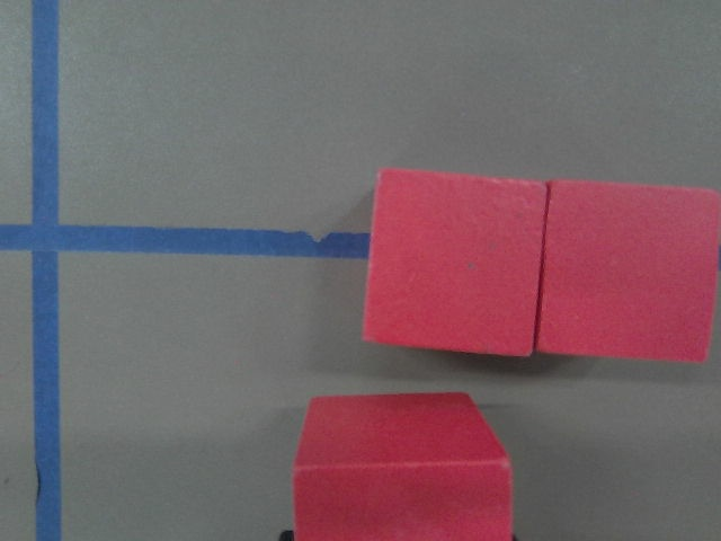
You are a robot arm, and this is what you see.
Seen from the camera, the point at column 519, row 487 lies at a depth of 203 mm.
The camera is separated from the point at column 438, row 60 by 196 mm.
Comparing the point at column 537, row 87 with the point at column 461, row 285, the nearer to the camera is the point at column 461, row 285.
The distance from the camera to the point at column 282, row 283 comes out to 200 mm.
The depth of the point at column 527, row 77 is 196 mm.
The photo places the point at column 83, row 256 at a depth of 199 mm.
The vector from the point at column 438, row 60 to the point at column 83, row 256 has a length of 154 mm.
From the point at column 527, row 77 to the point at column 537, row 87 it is 5 mm.
